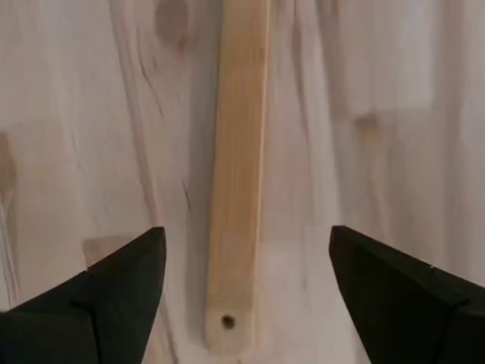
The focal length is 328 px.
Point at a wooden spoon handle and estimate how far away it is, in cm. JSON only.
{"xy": [234, 202], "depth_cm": 15.9}
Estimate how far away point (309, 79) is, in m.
0.152
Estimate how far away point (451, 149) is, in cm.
14.5
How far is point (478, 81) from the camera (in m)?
0.141
